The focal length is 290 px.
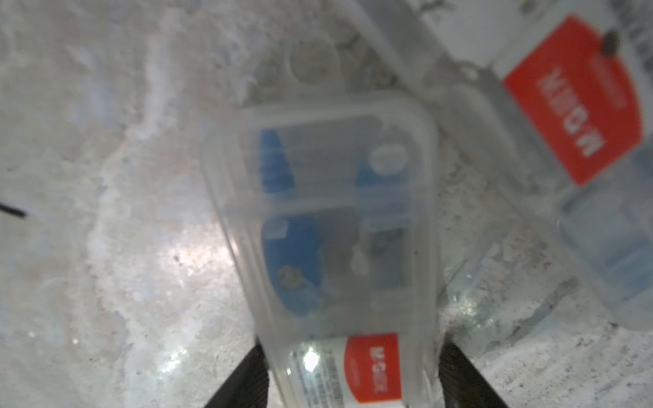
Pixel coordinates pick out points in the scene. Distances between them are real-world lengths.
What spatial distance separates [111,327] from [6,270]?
30mm

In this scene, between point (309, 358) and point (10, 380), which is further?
point (10, 380)

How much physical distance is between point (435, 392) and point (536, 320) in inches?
1.68

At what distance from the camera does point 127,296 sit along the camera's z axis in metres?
0.091

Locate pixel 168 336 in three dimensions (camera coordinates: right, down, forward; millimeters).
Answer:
(-50, 39, 98)

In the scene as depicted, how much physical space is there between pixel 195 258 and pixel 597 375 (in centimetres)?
13.9

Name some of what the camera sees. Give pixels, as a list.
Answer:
- clear plastic compass-set case (330, 219)

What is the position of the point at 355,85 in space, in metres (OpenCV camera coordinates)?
(0.007, -0.024, 0.061)

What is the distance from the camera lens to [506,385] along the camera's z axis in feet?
0.335

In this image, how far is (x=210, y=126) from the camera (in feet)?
0.218

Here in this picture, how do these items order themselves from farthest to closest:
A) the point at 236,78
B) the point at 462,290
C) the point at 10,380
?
the point at 10,380 → the point at 462,290 → the point at 236,78

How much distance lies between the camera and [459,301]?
86 millimetres

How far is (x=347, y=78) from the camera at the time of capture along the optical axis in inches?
2.40

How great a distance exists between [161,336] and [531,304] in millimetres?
117

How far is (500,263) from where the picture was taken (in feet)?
0.261

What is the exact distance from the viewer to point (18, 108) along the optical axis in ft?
0.223

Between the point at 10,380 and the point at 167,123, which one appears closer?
the point at 167,123

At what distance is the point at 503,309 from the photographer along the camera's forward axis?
8.7 cm
